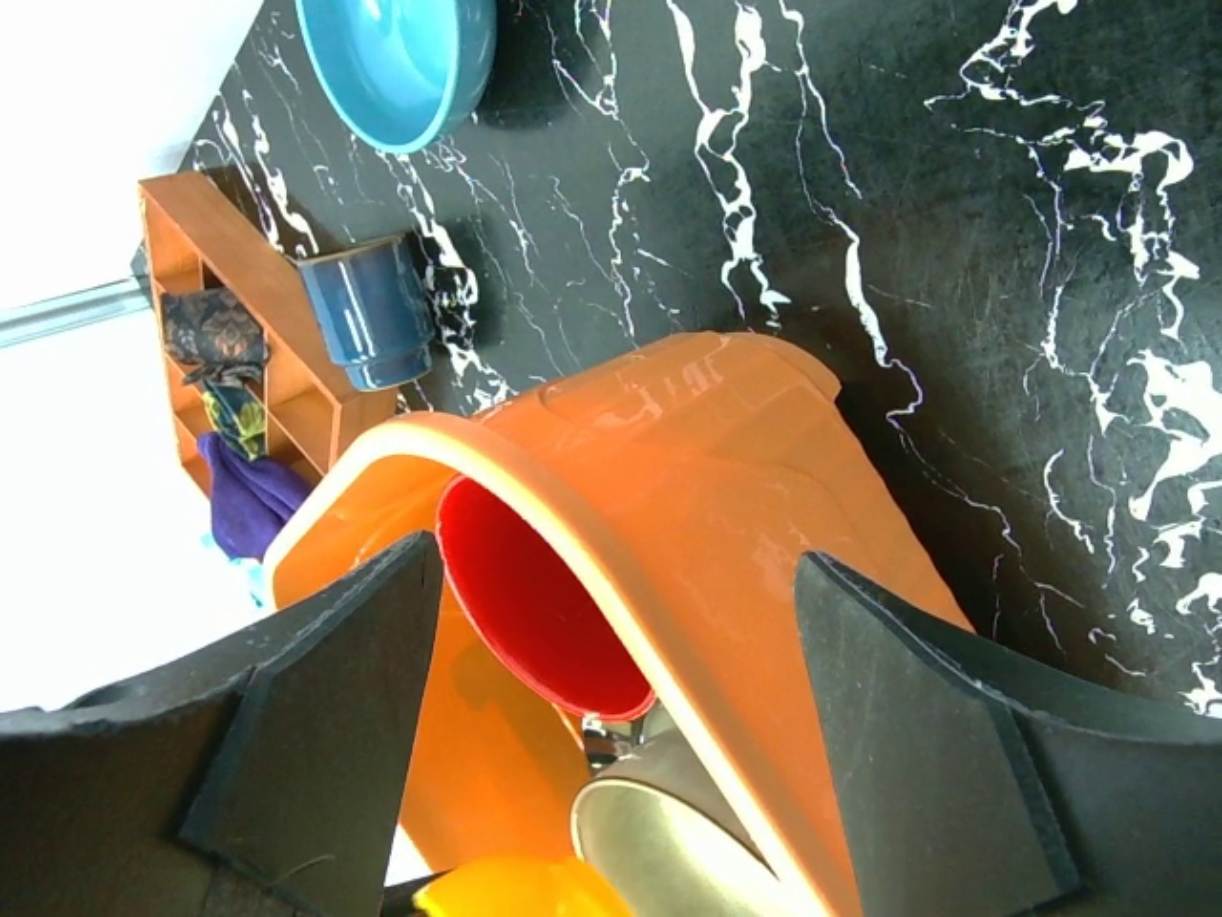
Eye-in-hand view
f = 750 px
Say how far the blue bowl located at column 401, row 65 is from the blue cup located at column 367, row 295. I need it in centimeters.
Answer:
11.9cm.
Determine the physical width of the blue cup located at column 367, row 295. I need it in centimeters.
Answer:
6.2cm.
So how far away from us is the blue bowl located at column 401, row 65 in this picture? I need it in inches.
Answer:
14.5in.
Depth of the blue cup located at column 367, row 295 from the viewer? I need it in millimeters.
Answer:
418mm.
